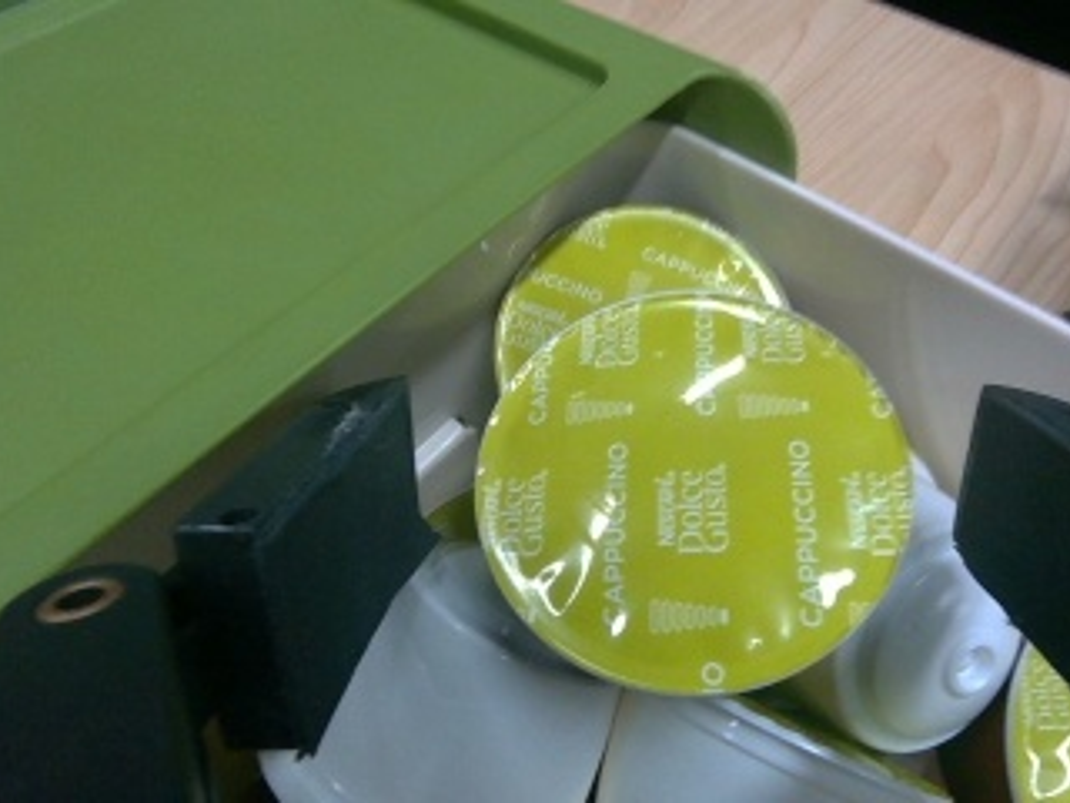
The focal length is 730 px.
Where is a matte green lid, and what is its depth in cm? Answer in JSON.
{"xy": [212, 172], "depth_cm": 11.1}
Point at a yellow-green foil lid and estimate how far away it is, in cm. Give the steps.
Location: (693, 490)
Edge pixels: (476, 493), (907, 493)
Span in the image = 907 − 476 = 431 px
Physical span ≈ 5.2 cm
Distance = focal length × physical span ÷ span in the image = 730 × 5.2 ÷ 431 = 8.8 cm
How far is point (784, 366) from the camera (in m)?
0.094
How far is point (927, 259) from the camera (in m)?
0.112
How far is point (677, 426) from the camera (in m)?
0.091
